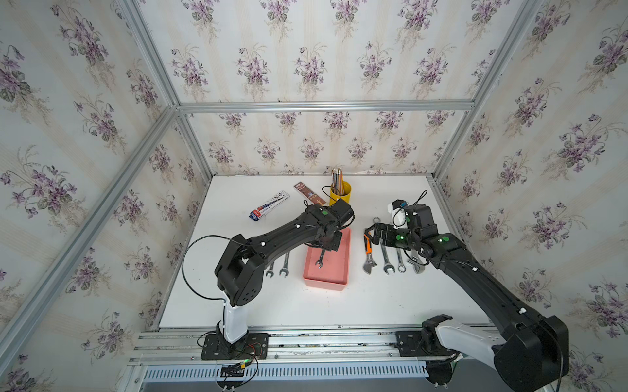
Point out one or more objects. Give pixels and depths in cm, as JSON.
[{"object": "long silver combination wrench", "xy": [389, 265], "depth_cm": 91.9}, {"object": "bundle of coloured pencils", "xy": [338, 176], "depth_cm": 101.5}]
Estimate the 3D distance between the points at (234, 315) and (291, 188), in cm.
71.0
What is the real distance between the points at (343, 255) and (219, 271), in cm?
53.8
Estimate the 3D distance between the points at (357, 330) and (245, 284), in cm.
49.3
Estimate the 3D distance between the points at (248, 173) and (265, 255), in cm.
85.1
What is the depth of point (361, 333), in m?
0.78
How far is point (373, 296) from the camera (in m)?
0.85
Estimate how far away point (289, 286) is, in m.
0.90
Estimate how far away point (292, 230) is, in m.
0.55
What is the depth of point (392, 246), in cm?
71.9
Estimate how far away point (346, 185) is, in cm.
106.5
